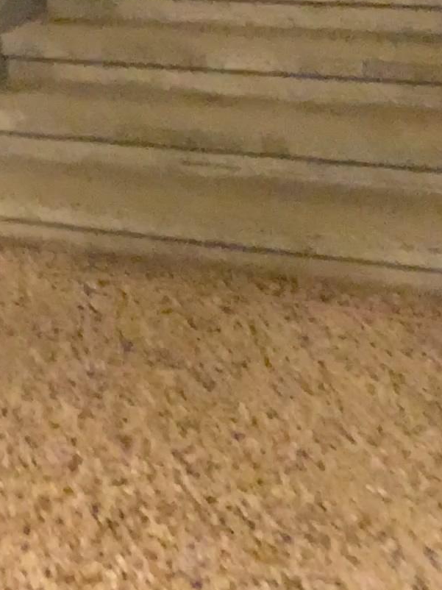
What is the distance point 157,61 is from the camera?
153 inches

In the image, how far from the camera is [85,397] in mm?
2705

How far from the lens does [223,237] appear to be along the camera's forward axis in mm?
3267

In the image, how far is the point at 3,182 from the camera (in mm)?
3578

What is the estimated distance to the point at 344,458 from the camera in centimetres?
246

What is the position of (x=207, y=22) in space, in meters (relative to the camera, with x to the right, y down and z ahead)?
(-0.05, -0.92, 3.96)

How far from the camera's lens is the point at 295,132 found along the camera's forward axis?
11.7 ft

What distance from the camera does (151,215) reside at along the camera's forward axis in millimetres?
3358

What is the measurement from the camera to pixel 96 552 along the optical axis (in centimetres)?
219

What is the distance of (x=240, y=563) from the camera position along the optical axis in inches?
85.0
